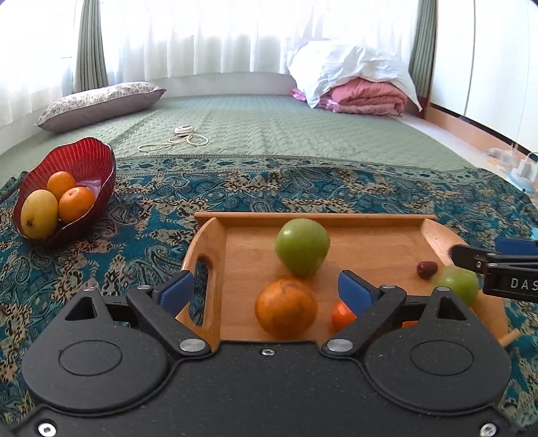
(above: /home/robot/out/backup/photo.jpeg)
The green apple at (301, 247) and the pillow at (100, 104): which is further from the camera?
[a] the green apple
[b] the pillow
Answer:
[b] the pillow
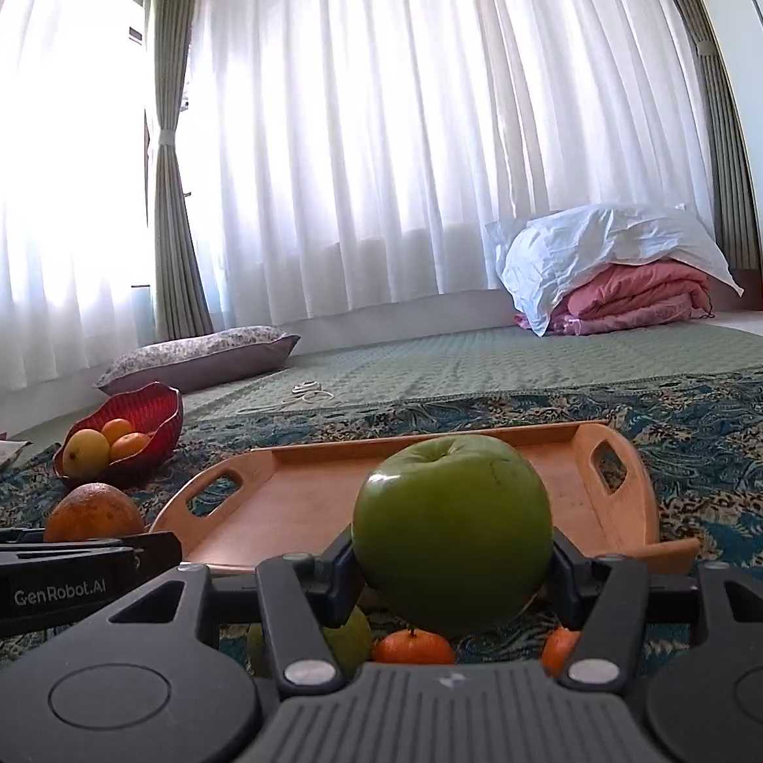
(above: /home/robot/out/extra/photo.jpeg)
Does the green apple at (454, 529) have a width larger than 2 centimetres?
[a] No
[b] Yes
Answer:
[b] Yes
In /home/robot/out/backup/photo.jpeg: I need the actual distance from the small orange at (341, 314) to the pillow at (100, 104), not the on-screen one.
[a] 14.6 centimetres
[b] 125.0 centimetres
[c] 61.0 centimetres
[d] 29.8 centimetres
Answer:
[b] 125.0 centimetres
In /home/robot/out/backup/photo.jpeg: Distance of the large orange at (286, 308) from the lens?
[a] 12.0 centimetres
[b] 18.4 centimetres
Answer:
[b] 18.4 centimetres
